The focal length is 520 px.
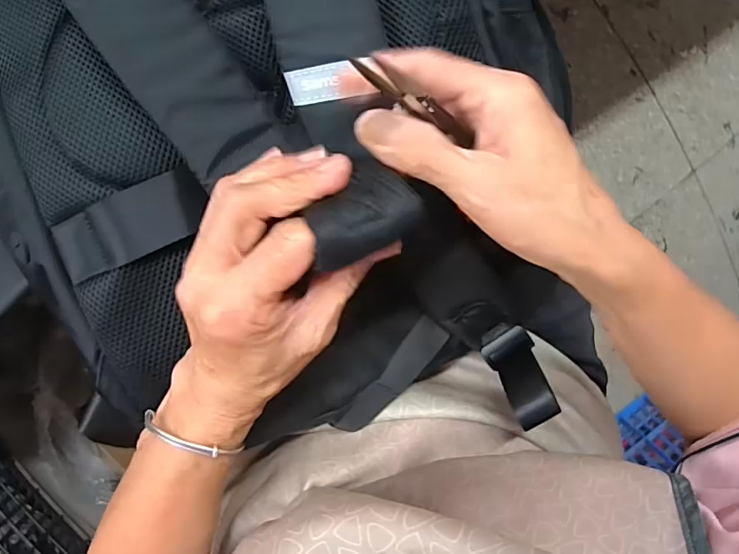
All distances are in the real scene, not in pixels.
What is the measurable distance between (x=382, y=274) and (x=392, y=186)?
0.10 metres

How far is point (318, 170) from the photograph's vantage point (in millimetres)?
217

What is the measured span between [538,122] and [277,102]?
0.15 meters

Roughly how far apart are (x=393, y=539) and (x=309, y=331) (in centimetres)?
10.2

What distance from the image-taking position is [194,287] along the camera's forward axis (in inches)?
8.25

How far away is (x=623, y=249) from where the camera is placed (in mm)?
204

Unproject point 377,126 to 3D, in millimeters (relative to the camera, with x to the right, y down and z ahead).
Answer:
(4, -63, 212)

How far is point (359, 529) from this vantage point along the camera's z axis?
207mm

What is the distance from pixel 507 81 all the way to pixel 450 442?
0.23m

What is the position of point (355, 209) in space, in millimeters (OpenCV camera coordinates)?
(-6, -28, 213)

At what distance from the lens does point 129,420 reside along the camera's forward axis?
28.5 centimetres

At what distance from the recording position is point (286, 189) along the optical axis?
210 millimetres

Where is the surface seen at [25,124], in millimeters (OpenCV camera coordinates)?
(-200, -90, 243)

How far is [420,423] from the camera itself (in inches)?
13.41

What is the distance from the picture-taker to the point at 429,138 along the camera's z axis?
8.23 inches

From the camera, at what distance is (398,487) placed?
284 millimetres
